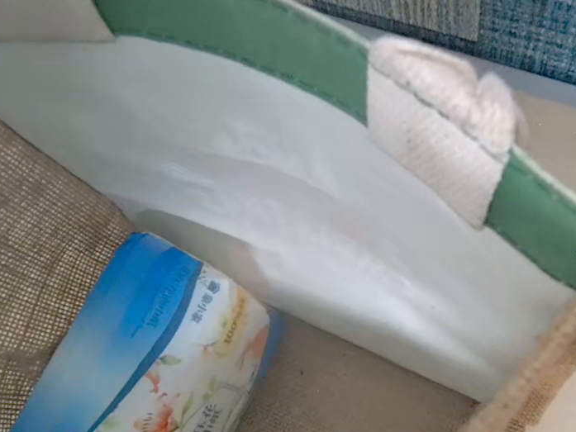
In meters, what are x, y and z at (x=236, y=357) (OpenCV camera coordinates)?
(-0.022, 0.064, 0.279)

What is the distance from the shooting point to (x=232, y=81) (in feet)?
0.540

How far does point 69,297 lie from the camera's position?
0.285 m

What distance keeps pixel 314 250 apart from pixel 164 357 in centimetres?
8.1

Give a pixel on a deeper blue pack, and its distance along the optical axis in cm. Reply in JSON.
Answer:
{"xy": [126, 409], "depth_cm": 25.6}

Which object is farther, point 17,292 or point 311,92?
point 17,292

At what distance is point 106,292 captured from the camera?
10.96 inches

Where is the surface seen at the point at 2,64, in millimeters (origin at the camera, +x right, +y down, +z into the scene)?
(-87, -44, 201)

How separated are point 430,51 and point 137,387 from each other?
19.8cm

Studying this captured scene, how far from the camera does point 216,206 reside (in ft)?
0.804

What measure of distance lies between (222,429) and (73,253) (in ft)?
0.345

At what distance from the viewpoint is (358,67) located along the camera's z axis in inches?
4.87

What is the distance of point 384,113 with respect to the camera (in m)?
0.126

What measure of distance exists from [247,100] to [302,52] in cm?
3.6

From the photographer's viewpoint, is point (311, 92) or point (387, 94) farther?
point (311, 92)

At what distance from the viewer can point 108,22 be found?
169mm

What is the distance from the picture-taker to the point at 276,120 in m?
0.169

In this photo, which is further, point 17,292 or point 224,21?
point 17,292
